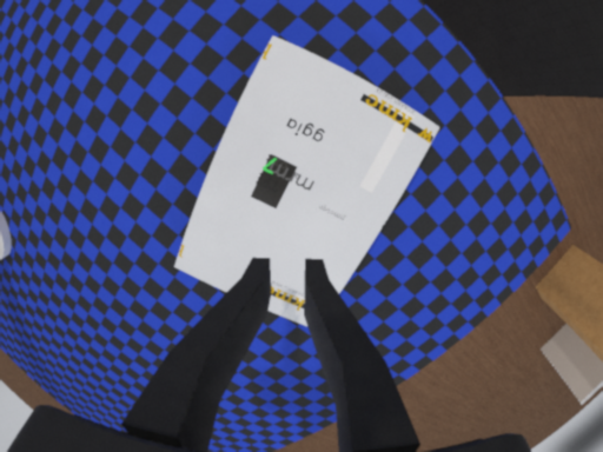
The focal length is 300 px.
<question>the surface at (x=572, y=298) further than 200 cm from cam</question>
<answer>No</answer>
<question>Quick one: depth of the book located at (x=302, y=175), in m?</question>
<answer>0.231</answer>
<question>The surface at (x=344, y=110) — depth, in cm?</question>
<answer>21.3</answer>
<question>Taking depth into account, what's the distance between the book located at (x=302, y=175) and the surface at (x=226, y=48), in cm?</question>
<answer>13.2</answer>
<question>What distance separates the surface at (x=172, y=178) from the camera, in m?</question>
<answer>0.262</answer>
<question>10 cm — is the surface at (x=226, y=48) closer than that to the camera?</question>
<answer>No</answer>
